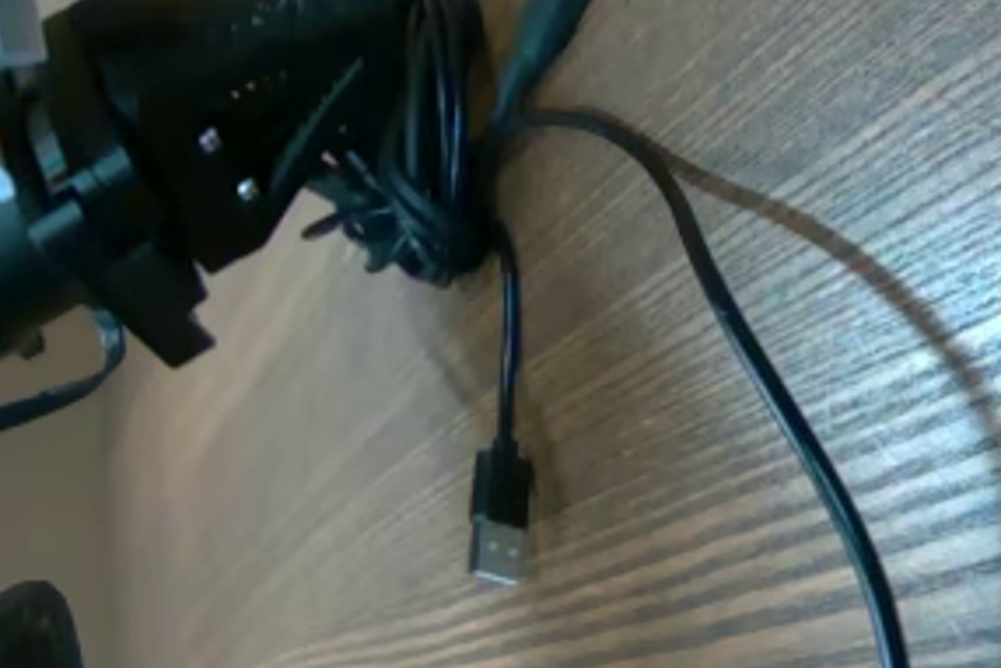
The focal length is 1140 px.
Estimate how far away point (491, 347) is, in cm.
28.9
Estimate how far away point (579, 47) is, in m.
0.255
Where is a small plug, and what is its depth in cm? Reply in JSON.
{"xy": [498, 470], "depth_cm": 26.9}
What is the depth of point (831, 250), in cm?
18.0
